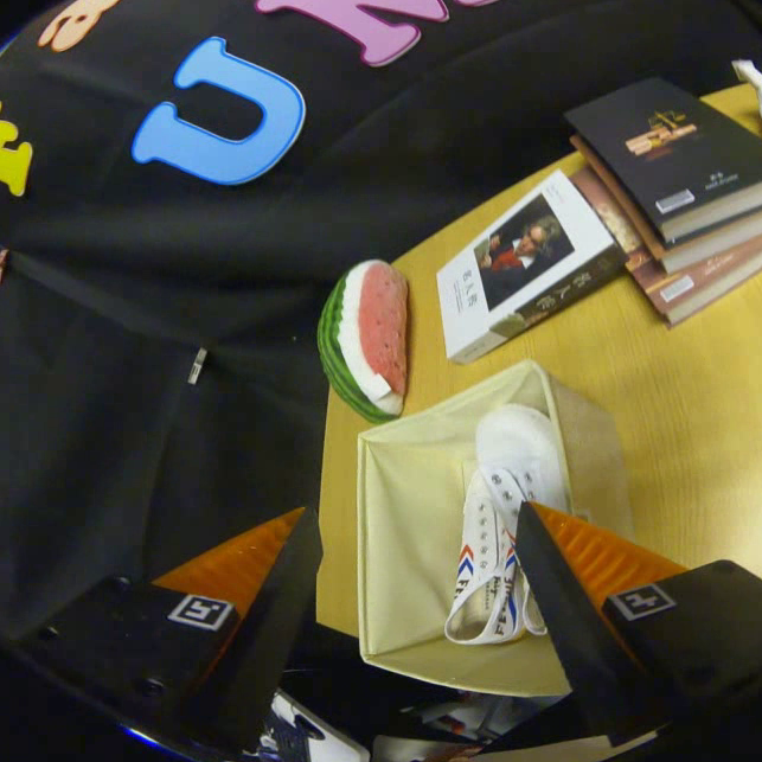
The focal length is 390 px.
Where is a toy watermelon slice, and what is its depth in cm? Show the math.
Position in the image: (363, 324)
Edge pixels: (318, 341), (405, 341)
Apparent size = 405 - 318 = 87 px
True size: about 14.4 cm
Distance = focal length * true size / apparent size = 390 * 14.4 / 87 = 64.6 cm
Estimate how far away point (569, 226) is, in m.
0.406
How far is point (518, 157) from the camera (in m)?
0.669
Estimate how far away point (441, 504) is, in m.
0.392
